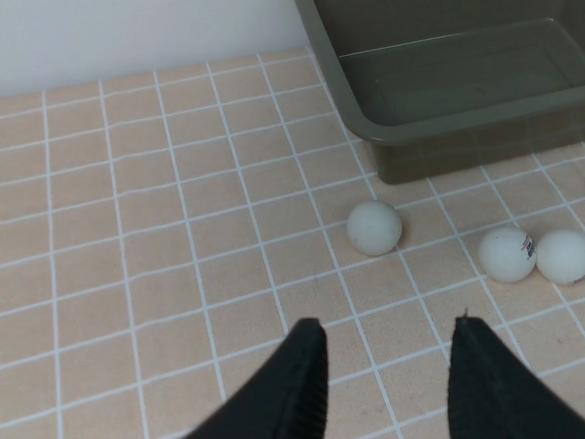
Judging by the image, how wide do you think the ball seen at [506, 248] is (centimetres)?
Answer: about 3.9 cm
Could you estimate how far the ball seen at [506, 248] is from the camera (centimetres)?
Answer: about 40.7 cm
